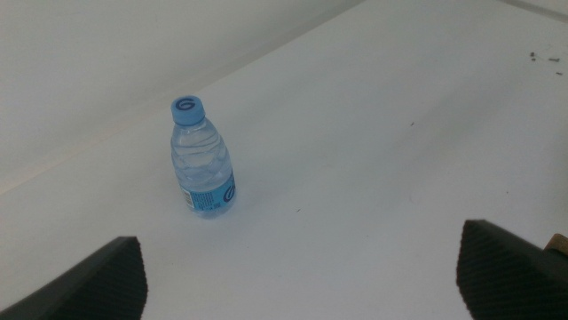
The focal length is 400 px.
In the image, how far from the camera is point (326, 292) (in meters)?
0.443

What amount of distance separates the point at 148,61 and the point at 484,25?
0.641 m

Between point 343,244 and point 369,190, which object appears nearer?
point 343,244

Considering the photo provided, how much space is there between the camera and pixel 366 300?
0.435 metres

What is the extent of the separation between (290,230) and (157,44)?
14.71 inches

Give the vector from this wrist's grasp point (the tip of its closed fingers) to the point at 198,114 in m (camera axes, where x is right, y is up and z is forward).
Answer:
(-0.090, 0.078, 0.286)

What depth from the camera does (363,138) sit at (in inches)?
23.55

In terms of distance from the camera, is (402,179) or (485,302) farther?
(402,179)

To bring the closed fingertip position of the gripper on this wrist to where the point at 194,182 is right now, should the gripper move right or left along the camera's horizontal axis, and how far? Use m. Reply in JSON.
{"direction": "left", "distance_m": 0.104}

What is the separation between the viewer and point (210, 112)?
66.0cm

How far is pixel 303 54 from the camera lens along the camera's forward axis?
2.467 feet

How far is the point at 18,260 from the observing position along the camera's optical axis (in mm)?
490

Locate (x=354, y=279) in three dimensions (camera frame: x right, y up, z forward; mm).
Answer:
(79, -133, 452)

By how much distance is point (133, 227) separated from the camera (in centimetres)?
51.5

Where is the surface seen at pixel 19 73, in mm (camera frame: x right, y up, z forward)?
(-345, 114, 527)

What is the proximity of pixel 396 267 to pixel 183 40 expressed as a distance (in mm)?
486

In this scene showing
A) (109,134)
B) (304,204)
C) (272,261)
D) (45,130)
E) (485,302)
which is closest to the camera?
(485,302)

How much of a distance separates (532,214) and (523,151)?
0.365 ft

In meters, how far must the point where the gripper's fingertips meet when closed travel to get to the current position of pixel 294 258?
0.364

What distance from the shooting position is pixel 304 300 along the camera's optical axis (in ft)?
1.442

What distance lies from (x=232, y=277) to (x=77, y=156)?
0.318 metres

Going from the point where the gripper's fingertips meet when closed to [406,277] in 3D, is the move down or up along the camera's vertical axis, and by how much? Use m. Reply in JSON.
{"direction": "down", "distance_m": 0.100}

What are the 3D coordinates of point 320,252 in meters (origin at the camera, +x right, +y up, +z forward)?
(0.044, -0.109, 0.476)

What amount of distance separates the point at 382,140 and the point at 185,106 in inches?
12.16

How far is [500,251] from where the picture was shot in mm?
97

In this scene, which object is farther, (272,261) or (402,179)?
(402,179)

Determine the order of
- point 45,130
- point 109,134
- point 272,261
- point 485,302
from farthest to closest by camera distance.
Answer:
point 109,134, point 45,130, point 272,261, point 485,302
